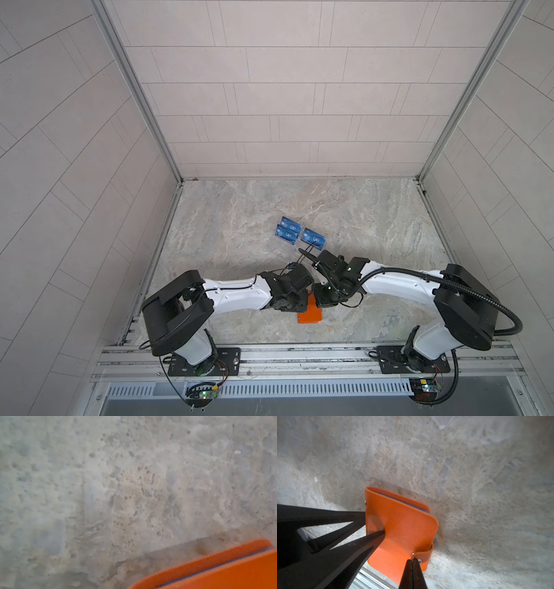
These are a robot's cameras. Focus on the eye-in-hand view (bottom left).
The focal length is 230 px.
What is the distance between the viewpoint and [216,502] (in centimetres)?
8.8

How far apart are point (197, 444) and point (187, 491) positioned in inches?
0.64

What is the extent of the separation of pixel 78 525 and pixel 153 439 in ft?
0.123

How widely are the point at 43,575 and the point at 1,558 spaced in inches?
0.51

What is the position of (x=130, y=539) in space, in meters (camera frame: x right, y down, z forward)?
(-0.003, 0.013, 0.084)

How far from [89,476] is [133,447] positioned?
1.7 cm

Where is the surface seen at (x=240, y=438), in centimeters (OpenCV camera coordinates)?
(4.0, -2.3, 8.8)

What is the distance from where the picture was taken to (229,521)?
9.0 cm

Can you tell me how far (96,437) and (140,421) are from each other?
0.051ft

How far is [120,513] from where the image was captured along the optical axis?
0.272 feet

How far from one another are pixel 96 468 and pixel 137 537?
0.086ft

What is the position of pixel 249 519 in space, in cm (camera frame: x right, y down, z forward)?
(4.8, 0.7, 9.1)

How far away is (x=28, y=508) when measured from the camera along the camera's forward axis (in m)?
0.078

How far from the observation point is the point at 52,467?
3.11 inches

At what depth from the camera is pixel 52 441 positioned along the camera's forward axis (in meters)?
0.079

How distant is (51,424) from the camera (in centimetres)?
7.8

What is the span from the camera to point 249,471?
9.0cm

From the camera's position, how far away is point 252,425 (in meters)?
0.089
